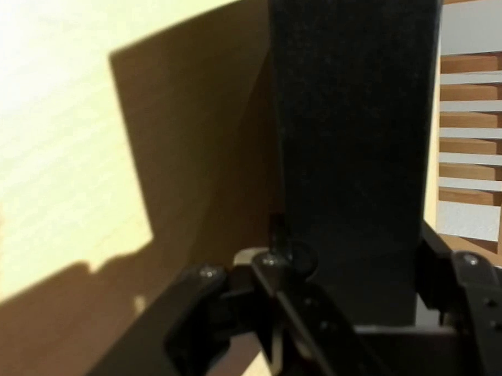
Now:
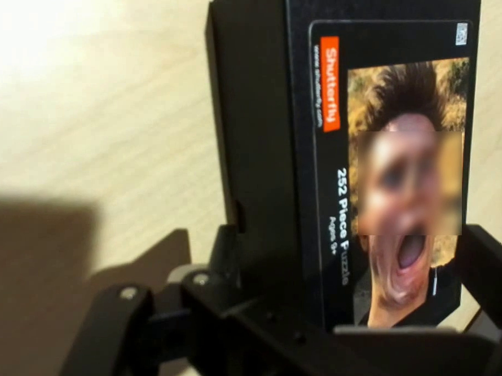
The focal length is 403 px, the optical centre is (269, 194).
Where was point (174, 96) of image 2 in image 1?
[49, 77]
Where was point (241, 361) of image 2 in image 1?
on the gripper
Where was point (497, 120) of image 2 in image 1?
hidden
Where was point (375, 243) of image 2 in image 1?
hidden
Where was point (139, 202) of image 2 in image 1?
[14, 197]
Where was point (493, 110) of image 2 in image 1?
hidden
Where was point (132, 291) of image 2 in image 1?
on the gripper
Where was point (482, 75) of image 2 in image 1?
hidden
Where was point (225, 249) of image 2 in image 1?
on the gripper
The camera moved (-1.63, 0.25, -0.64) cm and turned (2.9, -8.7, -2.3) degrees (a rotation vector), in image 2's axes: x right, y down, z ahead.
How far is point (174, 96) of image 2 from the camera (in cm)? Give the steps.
Match in image 1: (49, 77)
Lens distortion: small
Corrected for the turn = (49, 77) rotated by (-2.9, 8.7, 2.3) degrees = (129, 99)
Parallax in x = 129 − 174 = -45 px
Pixels from centre = 129 − 269 = -140 px
Depth = (focal length × move right − pixels from centre × move ahead) / parallax = (403 × (-1.63) − (-140) × (-0.64)) / (-45) = (-656.89 − 89.6) / (-45) = -746.49 / (-45) = 16.6 cm
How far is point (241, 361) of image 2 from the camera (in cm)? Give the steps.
Match in image 1: it moves with the camera, so can't triangulate
Depth by eye ≈ 9.7 cm
